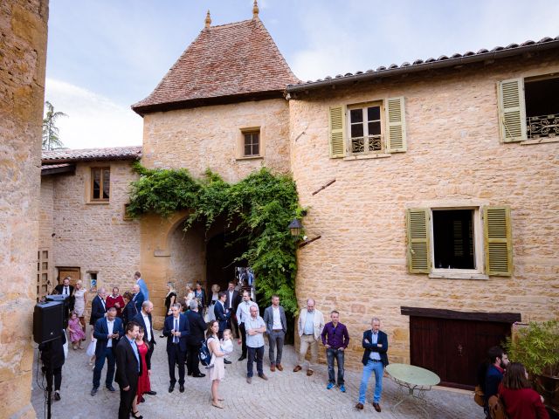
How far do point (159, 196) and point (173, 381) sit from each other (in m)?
5.98

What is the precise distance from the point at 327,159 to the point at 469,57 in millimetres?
3784

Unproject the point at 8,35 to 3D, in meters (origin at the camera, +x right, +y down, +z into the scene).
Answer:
(-2.56, -1.64, 3.06)

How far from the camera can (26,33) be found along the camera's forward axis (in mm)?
3225

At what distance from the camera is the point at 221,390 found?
6570mm

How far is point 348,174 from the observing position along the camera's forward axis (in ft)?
27.1

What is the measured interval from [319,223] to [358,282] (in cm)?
176

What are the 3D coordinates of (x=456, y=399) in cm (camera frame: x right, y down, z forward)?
(372, 399, 682)

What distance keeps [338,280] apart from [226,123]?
6.42 meters

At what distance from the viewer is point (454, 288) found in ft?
24.0

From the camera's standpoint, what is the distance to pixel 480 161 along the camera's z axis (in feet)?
23.9

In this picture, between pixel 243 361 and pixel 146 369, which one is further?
pixel 243 361

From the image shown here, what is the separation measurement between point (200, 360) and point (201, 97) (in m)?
8.19

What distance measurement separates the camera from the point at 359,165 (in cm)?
818

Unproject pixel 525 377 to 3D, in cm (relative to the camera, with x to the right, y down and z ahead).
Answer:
(296, 203, 391)

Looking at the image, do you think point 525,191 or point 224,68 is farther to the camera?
point 224,68

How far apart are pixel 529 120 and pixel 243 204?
7.58 m

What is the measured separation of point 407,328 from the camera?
761 centimetres

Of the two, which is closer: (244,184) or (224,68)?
(244,184)

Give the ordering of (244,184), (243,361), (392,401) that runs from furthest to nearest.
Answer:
(244,184), (243,361), (392,401)

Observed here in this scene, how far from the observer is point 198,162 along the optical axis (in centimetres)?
1116

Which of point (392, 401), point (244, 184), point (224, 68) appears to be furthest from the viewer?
point (224, 68)

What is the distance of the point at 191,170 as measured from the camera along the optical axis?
36.7 ft
